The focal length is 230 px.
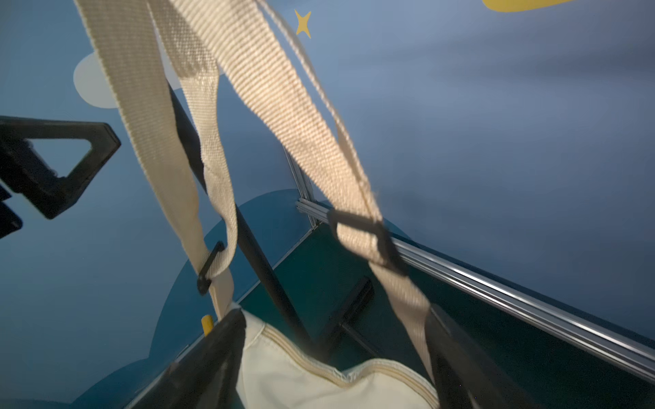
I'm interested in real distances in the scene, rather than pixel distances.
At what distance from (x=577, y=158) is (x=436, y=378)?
0.357 metres

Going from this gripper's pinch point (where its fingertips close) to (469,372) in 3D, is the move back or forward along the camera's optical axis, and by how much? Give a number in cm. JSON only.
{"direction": "back", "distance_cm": 2.4}

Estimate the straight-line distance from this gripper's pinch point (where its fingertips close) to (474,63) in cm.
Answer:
36.2

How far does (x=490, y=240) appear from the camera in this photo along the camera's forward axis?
43.0 centimetres

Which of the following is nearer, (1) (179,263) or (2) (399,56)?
(2) (399,56)

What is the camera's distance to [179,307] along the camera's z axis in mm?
612

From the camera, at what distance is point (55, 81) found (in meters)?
0.383

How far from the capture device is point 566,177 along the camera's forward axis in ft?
1.004

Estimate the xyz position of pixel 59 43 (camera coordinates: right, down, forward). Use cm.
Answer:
(-44.0, -23.6, 37.7)

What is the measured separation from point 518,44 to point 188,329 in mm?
876

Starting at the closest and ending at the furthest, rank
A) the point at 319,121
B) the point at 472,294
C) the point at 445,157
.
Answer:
the point at 319,121, the point at 445,157, the point at 472,294

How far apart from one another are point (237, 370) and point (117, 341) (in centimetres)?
69.6

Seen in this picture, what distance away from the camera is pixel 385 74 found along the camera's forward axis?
397 millimetres

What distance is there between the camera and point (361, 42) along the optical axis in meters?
0.393

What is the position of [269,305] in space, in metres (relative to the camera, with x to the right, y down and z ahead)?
(-0.155, 0.277, 0.626)

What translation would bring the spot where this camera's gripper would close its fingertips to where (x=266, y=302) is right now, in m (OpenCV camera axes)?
(-0.172, 0.221, 0.542)

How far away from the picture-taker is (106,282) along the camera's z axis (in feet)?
1.633

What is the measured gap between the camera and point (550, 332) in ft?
1.270

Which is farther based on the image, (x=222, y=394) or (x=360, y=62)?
(x=360, y=62)

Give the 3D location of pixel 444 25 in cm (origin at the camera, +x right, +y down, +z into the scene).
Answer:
(15.8, -21.6, 30.8)

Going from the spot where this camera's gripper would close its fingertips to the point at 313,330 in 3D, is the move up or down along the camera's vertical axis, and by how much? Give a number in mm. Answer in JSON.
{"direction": "down", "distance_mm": 243}

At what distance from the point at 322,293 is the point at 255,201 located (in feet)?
0.993

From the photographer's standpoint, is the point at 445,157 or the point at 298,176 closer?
the point at 445,157

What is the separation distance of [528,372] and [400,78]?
1.684 ft

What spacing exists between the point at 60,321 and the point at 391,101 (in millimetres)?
765

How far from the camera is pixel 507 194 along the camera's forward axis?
1.206ft

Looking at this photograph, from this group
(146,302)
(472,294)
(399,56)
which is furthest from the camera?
(146,302)
